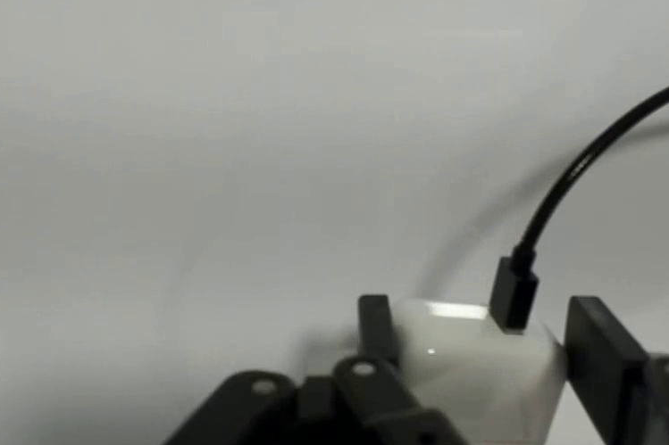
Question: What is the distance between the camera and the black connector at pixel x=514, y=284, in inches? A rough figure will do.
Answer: It's roughly 6 in from the lens.

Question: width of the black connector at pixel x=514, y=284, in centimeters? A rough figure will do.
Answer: About 1 cm across.

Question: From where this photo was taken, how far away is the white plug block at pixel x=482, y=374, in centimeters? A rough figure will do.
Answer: About 16 cm.

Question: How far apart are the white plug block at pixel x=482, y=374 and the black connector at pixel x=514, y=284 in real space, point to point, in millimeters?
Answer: That's roughly 23 mm.

